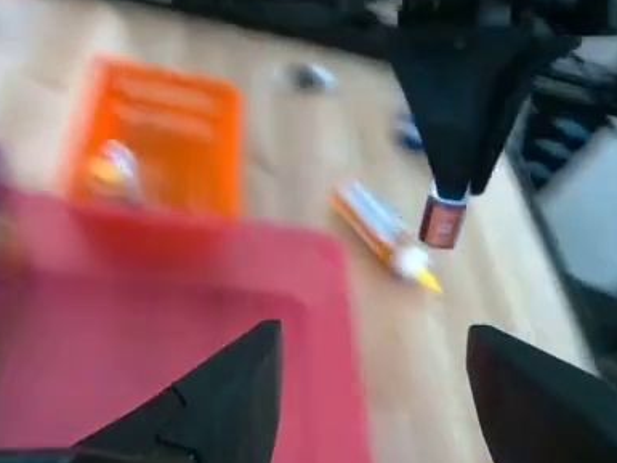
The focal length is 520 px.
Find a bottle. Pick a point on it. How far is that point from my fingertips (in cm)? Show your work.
Where the fingertips would meet: pixel (378, 344), depth ≈ 11.0 cm
Bottle: pixel (374, 218), depth ≈ 42.9 cm
Ahead = object depth − fingertip depth = 42.9 − 11.0 = 31.9 cm
Right of the fingertips ≈ 2.6 cm
Down from the fingertips ≈ -4.8 cm
Total distance = √(ahead² + right² + down²) = √(31.9² + 2.6² + (-4.8)²) = 32.4 cm
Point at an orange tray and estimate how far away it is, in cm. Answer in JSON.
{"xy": [159, 109], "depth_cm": 43.3}
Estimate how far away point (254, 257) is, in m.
0.364
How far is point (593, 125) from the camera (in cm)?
74.1
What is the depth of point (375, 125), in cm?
55.3
